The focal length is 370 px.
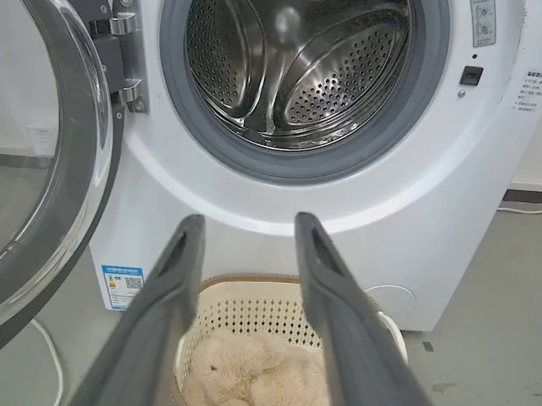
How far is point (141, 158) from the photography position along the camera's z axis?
0.49 metres

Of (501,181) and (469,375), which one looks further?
(469,375)

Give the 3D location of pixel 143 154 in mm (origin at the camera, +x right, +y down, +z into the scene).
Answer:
(-177, -66, 495)

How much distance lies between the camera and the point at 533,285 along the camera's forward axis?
0.85 metres

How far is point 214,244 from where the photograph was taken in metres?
0.56

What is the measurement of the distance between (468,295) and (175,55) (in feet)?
2.53

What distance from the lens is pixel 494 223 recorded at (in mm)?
1051

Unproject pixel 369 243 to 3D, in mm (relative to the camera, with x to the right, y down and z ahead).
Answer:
(149, 63, 560)

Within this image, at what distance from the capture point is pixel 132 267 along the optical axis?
0.59 meters

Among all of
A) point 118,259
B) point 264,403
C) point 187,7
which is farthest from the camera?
point 118,259

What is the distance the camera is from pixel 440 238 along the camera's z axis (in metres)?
0.55

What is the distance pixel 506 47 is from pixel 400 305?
1.389ft

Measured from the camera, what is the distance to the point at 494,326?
2.432ft

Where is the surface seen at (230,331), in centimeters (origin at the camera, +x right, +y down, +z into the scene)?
(-6.9, 21.8, 60.9)

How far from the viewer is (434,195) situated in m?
0.51

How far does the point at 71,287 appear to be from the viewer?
2.406ft

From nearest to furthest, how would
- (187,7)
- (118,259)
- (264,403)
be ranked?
1. (187,7)
2. (264,403)
3. (118,259)

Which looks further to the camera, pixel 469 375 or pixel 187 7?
pixel 469 375

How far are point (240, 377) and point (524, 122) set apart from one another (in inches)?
19.38

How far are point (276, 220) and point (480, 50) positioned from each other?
0.34m

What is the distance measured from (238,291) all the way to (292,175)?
21.5 centimetres

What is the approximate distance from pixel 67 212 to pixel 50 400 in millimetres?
395
